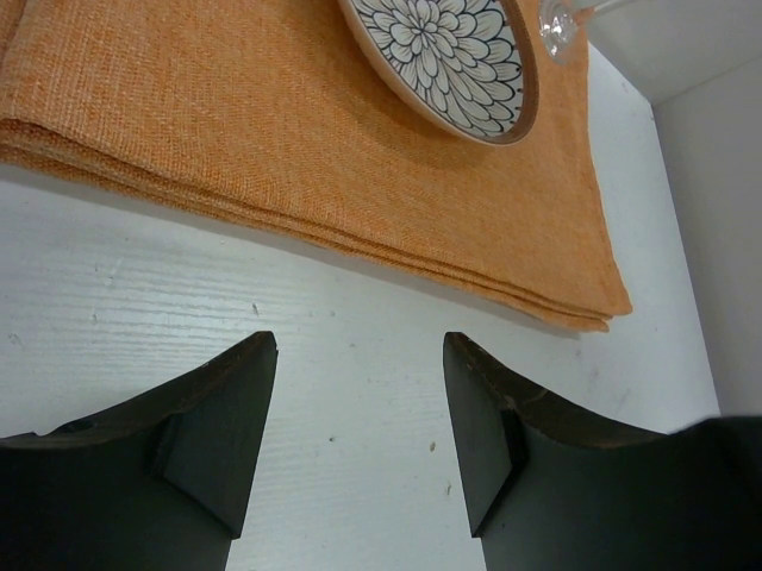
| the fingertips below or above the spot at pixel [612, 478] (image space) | above |
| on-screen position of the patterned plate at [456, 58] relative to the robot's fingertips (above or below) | above |
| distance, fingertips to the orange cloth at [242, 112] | 13.4 cm |
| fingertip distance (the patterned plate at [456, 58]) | 28.8 cm |
